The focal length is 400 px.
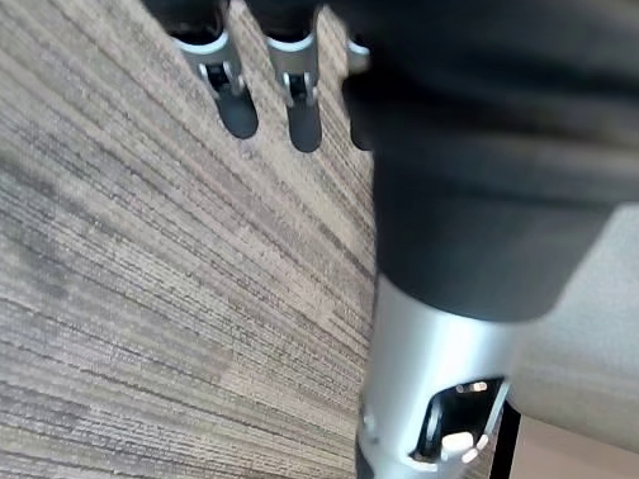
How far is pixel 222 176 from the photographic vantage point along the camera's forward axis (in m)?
0.450

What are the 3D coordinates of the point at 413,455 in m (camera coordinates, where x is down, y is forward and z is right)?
(0.050, 0.085, 0.022)

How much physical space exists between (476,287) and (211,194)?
40.0 centimetres

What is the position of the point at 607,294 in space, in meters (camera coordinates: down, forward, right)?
(0.073, 0.497, 0.386)

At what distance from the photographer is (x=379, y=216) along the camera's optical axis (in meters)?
0.077

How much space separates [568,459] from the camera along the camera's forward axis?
39.28 inches

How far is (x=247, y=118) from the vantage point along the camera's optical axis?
172mm

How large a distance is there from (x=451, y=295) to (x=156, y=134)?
38.6 centimetres

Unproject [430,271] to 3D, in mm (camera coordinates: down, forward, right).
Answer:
(6, 70, 20)

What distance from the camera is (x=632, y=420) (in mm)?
534

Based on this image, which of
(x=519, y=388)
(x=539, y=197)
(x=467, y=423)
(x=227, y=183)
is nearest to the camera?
(x=539, y=197)

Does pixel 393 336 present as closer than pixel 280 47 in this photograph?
Yes

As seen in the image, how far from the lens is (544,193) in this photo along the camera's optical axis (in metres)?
0.059

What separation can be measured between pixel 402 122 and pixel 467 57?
0.012 m

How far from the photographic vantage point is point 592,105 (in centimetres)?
5.5

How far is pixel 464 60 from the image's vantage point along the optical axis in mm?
56

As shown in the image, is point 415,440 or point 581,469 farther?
point 581,469

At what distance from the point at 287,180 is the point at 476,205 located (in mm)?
466

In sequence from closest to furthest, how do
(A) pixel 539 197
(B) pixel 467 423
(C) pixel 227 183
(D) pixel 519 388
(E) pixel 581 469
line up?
(A) pixel 539 197
(B) pixel 467 423
(C) pixel 227 183
(D) pixel 519 388
(E) pixel 581 469

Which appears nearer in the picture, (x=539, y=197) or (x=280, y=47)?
(x=539, y=197)

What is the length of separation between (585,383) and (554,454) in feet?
2.198

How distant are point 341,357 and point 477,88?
1.892 ft

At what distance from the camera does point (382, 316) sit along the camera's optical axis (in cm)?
8.2
